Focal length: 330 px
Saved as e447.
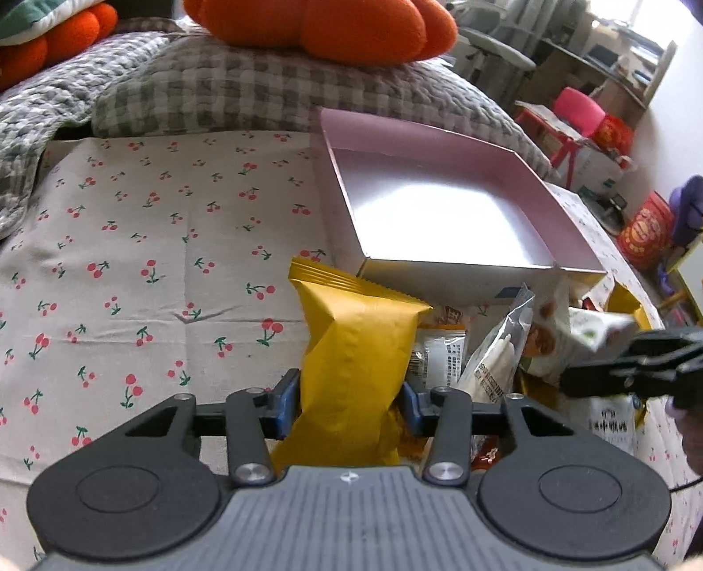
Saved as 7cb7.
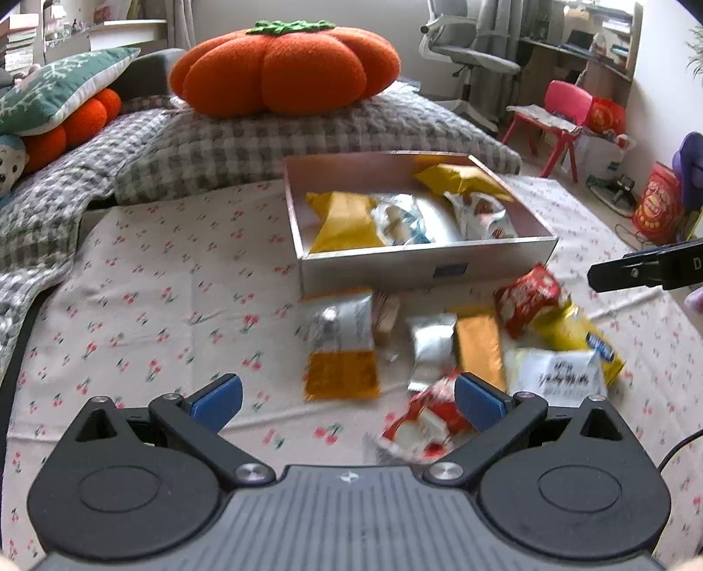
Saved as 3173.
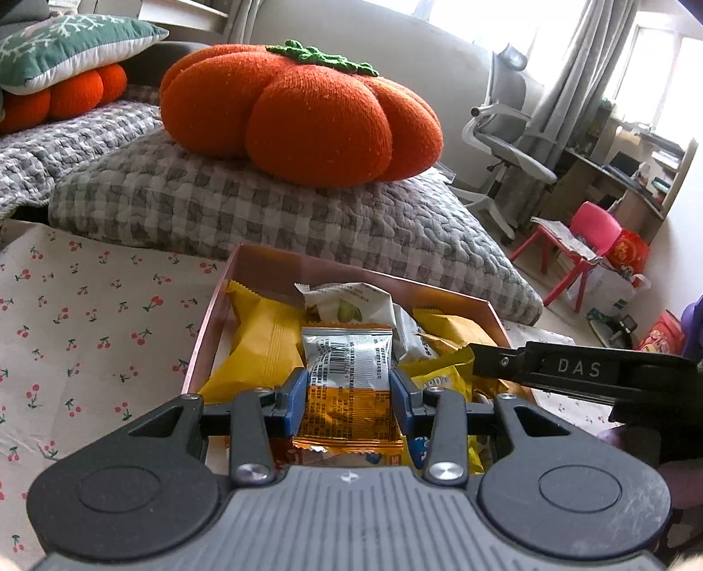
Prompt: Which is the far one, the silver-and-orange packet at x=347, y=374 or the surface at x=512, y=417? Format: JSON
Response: {"result": "silver-and-orange packet at x=347, y=374"}

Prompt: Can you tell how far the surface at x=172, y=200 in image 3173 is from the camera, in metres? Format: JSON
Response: {"result_m": 0.271}

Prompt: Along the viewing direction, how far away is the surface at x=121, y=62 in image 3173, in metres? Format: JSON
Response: {"result_m": 0.429}

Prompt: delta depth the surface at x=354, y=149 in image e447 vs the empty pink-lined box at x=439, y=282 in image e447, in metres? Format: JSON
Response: {"result_m": 0.125}

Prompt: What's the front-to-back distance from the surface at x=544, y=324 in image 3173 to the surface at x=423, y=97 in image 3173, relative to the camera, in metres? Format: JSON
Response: {"result_m": 0.678}

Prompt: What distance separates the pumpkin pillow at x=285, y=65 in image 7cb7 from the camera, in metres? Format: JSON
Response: {"result_m": 0.334}

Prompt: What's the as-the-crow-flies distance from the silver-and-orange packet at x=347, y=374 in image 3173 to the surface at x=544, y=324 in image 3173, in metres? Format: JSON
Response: {"result_m": 1.265}

